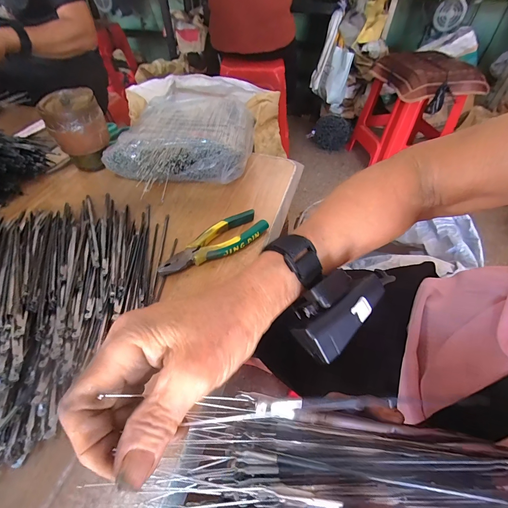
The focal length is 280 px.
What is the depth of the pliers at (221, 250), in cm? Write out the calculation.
Opposite edges: (161, 276), (263, 219)
Real size parallel to the image plane ≈ 15.7 cm
Size in the image = √((263 − 161)² + (276 − 219)²) = 117 px
Distance from the camera = focal length × real size ÷ size in the image = 280 × 15.7 ÷ 117 = 37.6 cm
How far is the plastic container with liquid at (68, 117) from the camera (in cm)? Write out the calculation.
Opposite edges: (59, 90), (91, 154)
Real size parallel to the image plane ≈ 12.0 cm
Size in the image = √((91 − 59)² + (154 − 90)²) = 72 px
Distance from the camera = focal length × real size ÷ size in the image = 280 × 12.0 ÷ 72 = 46.7 cm
